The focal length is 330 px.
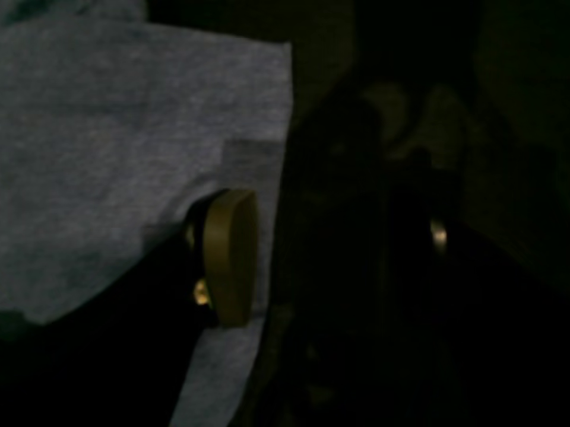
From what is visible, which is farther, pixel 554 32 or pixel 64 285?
pixel 64 285

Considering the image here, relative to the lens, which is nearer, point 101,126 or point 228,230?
point 228,230

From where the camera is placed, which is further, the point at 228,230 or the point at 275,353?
the point at 275,353

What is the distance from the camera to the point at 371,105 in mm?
110

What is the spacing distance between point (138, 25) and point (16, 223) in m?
0.09

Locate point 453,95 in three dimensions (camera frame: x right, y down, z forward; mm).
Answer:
(56, -39, 103)

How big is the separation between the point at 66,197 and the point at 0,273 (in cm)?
3.8

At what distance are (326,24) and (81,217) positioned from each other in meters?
0.11

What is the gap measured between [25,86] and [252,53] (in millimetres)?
77

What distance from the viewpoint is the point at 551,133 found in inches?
3.77

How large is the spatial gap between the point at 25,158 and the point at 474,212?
0.519 feet

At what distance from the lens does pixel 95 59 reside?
4.36 inches

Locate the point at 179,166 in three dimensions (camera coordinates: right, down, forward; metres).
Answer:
(-0.038, -0.017, 0.124)

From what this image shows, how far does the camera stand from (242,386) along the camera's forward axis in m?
0.12

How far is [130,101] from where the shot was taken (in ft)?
0.38

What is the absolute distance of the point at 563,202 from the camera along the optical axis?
97 millimetres

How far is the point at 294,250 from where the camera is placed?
0.12m

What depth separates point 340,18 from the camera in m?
0.11

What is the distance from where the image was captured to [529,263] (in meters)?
0.10

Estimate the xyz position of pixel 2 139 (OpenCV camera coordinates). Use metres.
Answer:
(-0.099, -0.026, 0.125)

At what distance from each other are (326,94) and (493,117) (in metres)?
0.06
